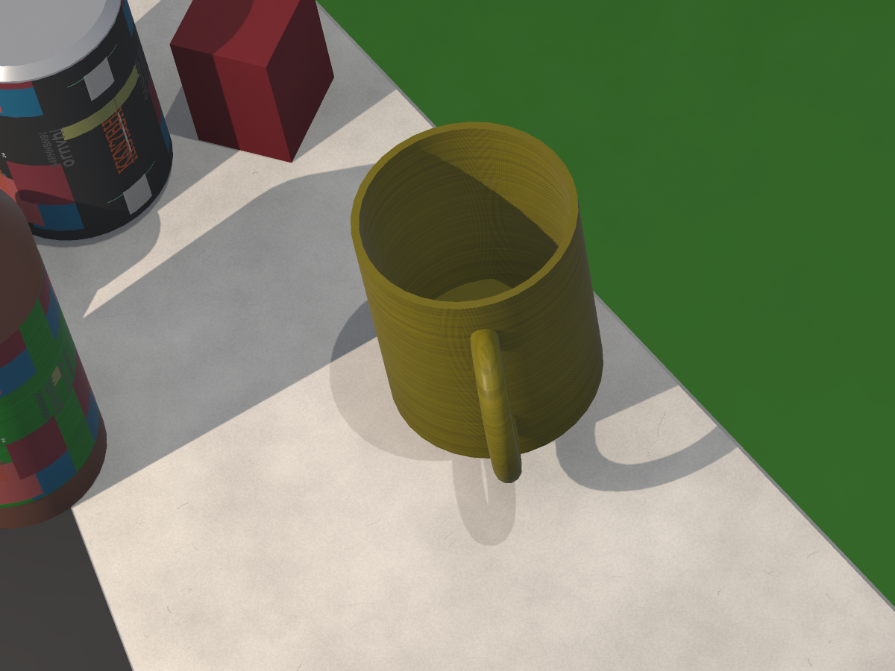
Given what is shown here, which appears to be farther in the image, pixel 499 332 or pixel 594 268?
pixel 594 268

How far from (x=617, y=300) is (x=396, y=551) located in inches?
39.89

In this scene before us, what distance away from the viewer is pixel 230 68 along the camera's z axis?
1373mm

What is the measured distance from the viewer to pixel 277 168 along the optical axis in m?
1.413

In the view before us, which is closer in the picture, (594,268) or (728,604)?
(728,604)

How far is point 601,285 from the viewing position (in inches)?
91.27

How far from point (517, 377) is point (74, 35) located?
207 mm

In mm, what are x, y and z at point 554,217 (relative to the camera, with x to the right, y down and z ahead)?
(39, -43, 1311)

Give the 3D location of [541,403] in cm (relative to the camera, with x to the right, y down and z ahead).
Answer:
(3.4, 2.5, 130.5)

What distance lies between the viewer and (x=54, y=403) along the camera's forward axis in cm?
129.1

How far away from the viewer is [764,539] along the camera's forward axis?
1293 millimetres

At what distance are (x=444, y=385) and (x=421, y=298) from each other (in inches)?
2.02

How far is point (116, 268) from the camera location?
4.580 ft

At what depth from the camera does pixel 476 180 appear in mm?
1314

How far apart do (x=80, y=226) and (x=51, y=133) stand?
0.194 ft

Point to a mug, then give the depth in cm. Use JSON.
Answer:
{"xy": [475, 246], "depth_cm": 134.8}

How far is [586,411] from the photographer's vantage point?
133.3 cm

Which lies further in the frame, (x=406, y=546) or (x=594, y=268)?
(x=594, y=268)
